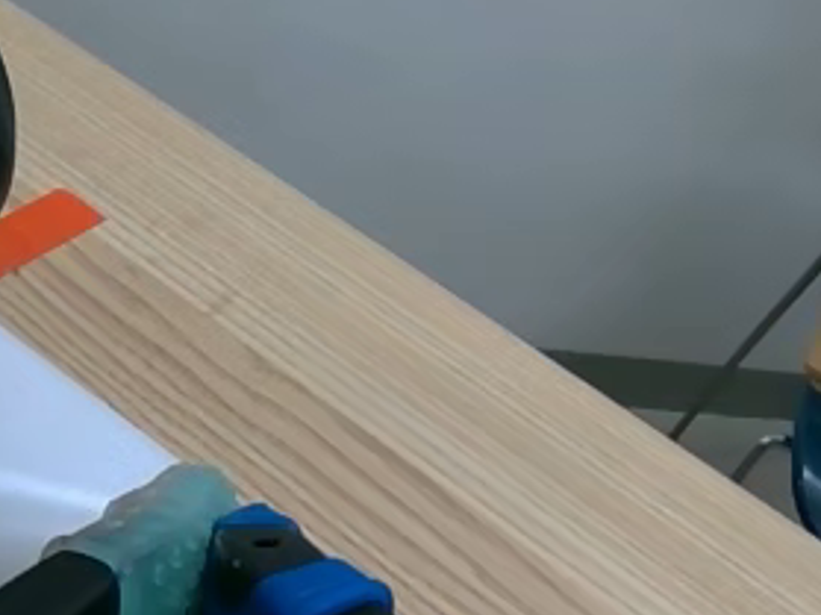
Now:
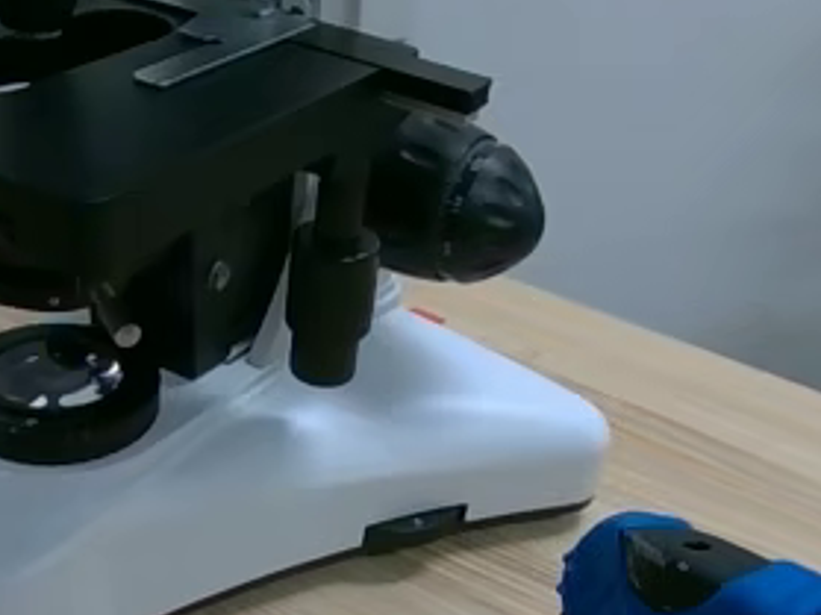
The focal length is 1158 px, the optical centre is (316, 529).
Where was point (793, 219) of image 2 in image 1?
[753, 74]
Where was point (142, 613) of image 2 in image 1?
out of view
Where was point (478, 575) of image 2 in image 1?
out of view
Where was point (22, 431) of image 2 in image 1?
out of view
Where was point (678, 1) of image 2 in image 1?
out of view
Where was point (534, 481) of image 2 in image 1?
hidden
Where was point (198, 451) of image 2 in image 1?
out of view
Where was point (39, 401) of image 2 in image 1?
out of view
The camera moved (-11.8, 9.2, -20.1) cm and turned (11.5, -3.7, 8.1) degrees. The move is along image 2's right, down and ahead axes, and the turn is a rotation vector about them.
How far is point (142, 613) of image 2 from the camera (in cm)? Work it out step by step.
Match in image 1: out of view, so can't triangulate
Estimated depth ≈ 37.0 cm
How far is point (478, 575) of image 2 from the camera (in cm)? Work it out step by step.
Match in image 1: out of view, so can't triangulate
Estimated depth ≈ 43.3 cm
